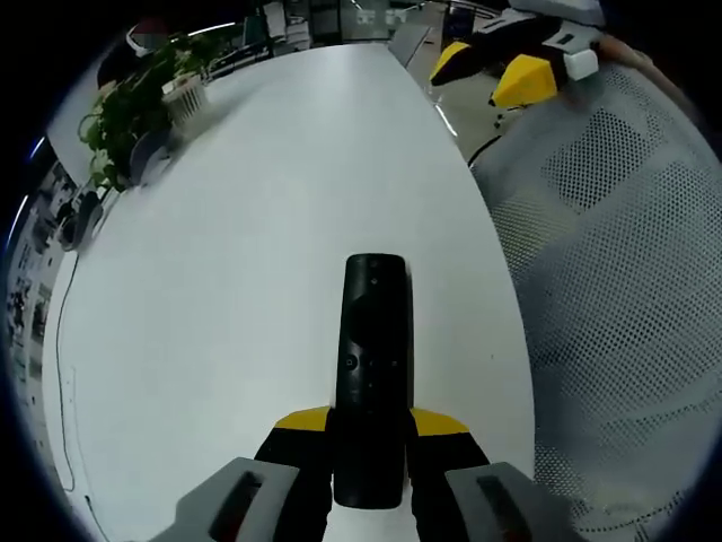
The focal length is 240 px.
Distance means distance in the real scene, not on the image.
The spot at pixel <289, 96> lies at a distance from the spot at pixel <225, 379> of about 46 cm.
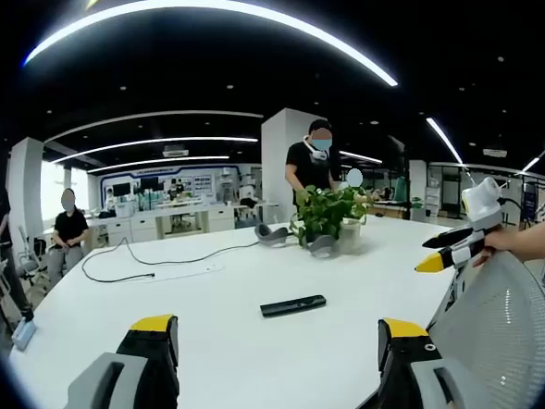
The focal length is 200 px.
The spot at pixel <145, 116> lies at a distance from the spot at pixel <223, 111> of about 150 cm.
